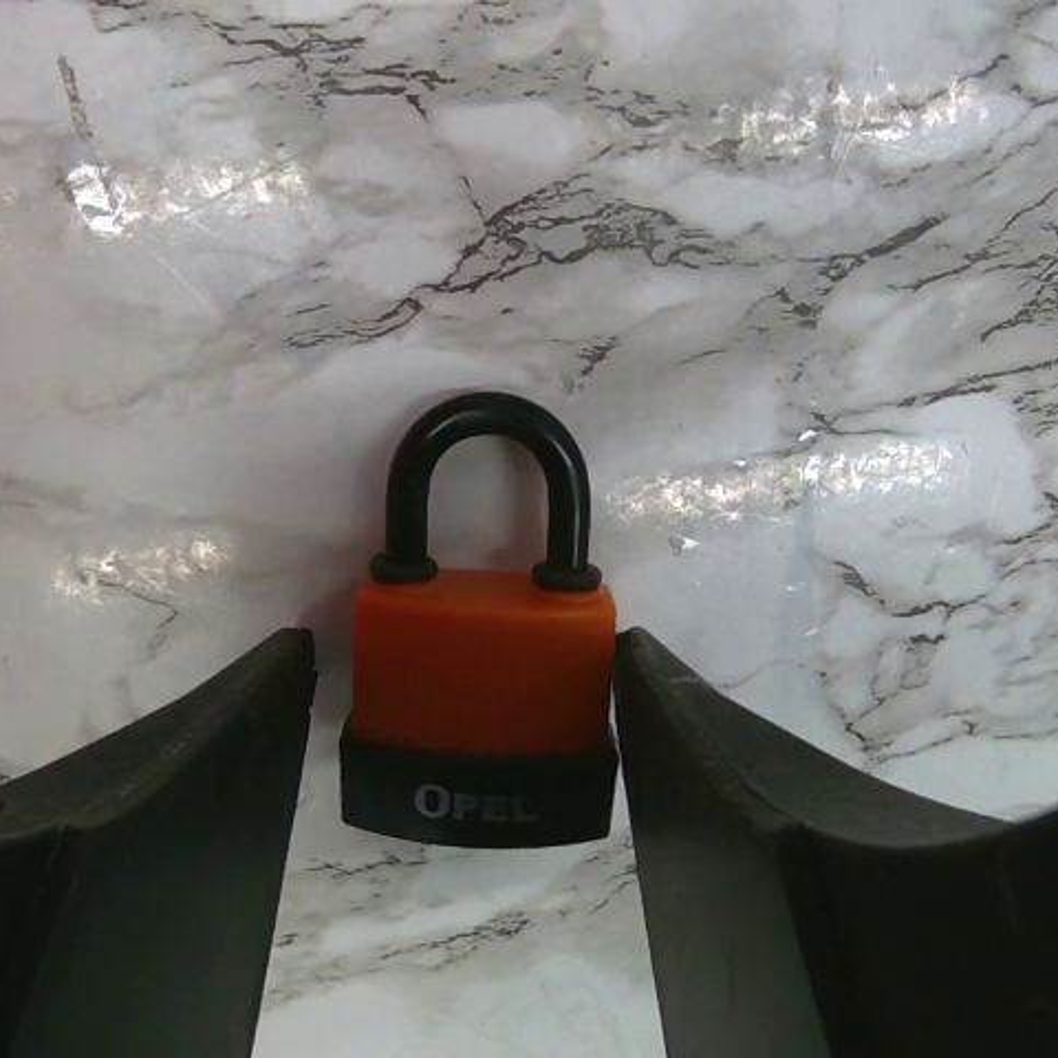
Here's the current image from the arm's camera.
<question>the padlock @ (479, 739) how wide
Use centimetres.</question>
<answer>approx. 4.0 cm</answer>
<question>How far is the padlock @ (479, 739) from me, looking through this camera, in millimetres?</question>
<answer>approx. 137 mm</answer>
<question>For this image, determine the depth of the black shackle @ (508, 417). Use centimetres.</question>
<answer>approx. 13.6 cm</answer>
